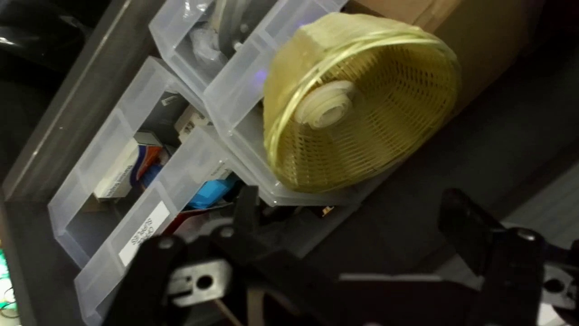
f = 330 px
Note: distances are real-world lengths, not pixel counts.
how far between pixel 26,294 and pixel 61,184
Reply in plain English.
Around 6 inches, point to point.
What depth does the camera see pixel 24,123 at? Reply in plain English.
It's roughly 21 inches from the lens.
Let me know whether pixel 26,294 is farther from the camera than 30 inches. Reply YES or NO.
NO.
i need the depth for pixel 61,184
Reply in plain English.
Roughly 18 inches.
Find which of pixel 476,52 and pixel 494,227 lies farther from the camera. Reply in plain English.
Pixel 476,52 is the farther one.
Compute the depth of pixel 53,123 in camera coordinates. Reply in plain English.
Maybe 16 inches.
Work out how far pixel 542,104 is from the camera's viewpoint. Reply in plain English.
Somewhere near 15 inches.
